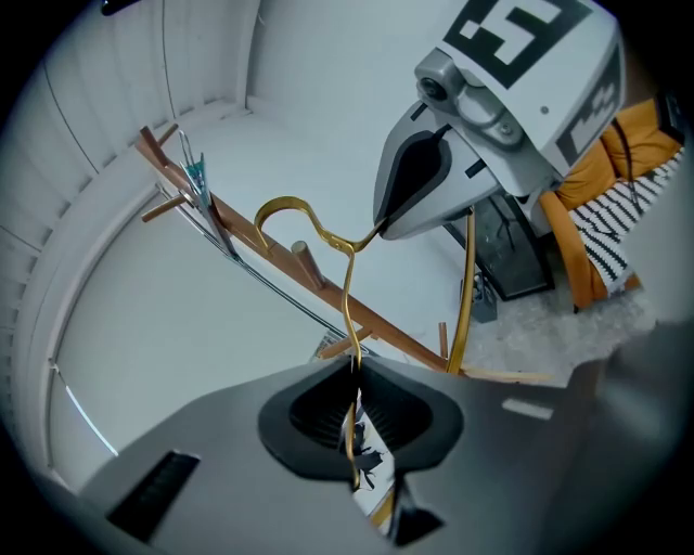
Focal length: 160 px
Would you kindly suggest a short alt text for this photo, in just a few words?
Two grippers at a gold hanger near a wooden rack
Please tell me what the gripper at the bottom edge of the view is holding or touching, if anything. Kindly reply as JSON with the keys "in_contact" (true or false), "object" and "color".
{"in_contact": true, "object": "clothes hanger", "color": "gold"}
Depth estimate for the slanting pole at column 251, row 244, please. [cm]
21.8 centimeters
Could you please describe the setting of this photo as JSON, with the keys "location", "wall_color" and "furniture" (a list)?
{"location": "indoor room", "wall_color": "white", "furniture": ["wooden rack with pegs", "orange-brown seat with a black-and-white patterned cover"]}
